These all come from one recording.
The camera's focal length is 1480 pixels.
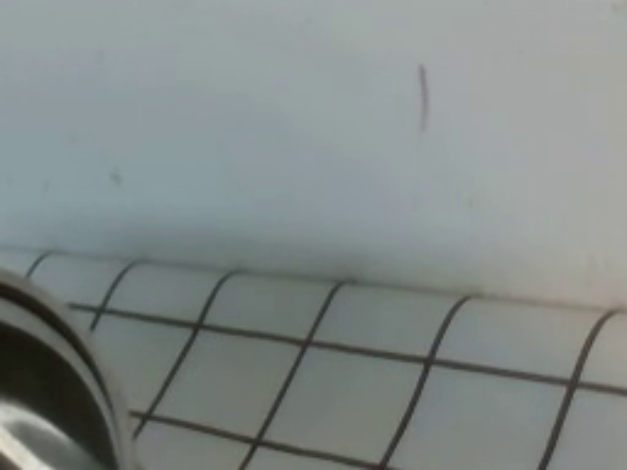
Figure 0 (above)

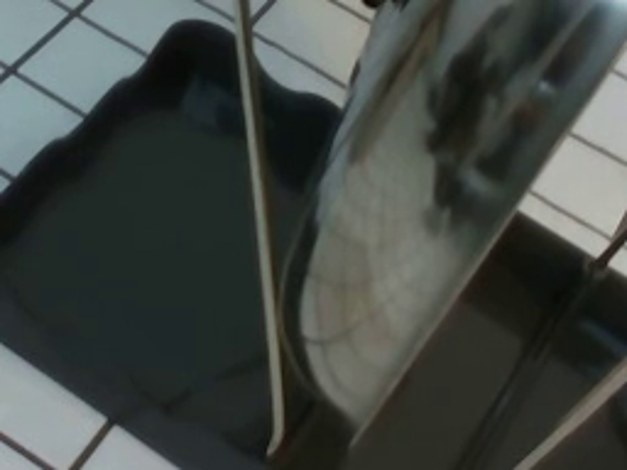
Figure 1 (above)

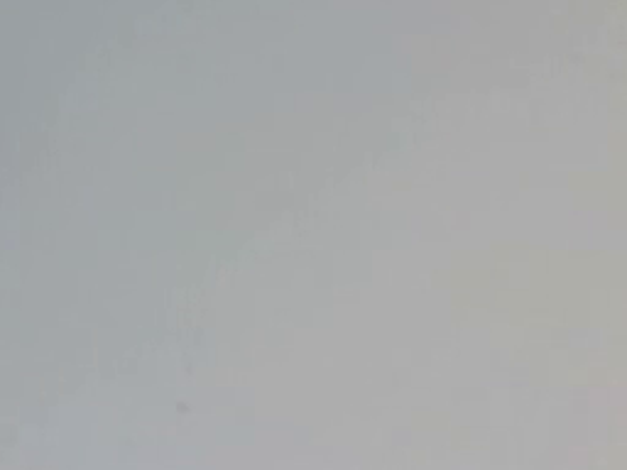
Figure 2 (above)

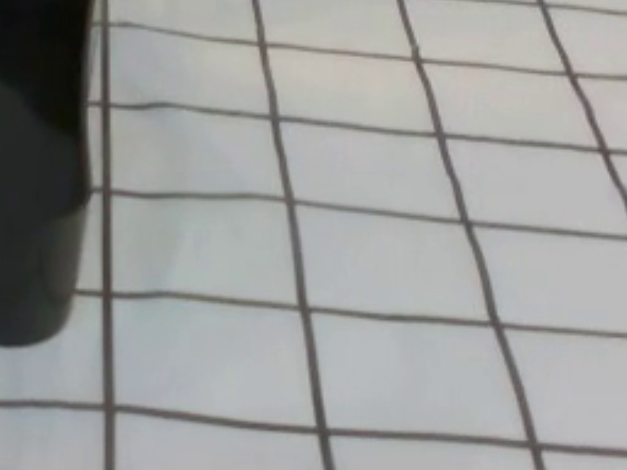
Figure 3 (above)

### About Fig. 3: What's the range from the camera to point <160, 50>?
44.7 centimetres.

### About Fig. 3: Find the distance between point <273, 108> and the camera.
43.6 centimetres.

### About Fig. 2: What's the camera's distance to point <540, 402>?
71.8 centimetres.

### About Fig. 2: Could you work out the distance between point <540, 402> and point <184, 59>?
25.0 centimetres.

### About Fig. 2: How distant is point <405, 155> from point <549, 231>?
8.1 centimetres.

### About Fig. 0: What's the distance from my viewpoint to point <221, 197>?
53.5 centimetres.

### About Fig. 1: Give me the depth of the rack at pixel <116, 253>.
44.3 centimetres.

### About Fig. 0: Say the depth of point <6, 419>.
44.1 centimetres.

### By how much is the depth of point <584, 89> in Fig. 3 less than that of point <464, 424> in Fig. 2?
23.4 centimetres.

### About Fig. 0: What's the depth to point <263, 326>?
54.1 centimetres.

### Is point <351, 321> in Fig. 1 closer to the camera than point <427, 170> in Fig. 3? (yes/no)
Yes.

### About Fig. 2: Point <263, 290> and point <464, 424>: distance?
12.9 centimetres.

